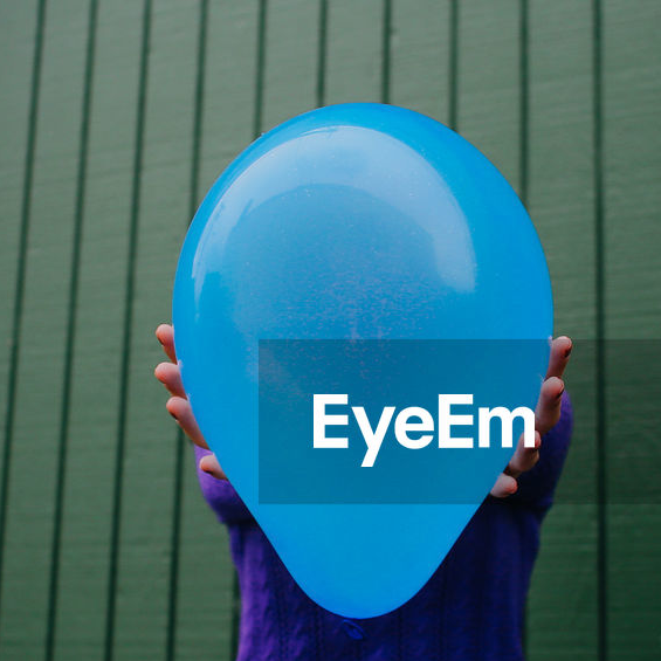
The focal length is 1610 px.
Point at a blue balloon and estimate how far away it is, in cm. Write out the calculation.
Pixel: (363, 342)
Edge pixels: (363, 104), (363, 617)
Size in pixels = 617 - 104 = 513 px
Actual size ≈ 35.6 cm
Depth = focal length · actual size / size in pixels = 1610 · 35.6 / 513 = 111.7 cm
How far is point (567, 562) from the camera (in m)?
1.803
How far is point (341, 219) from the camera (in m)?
1.112
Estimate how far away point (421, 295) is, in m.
1.101
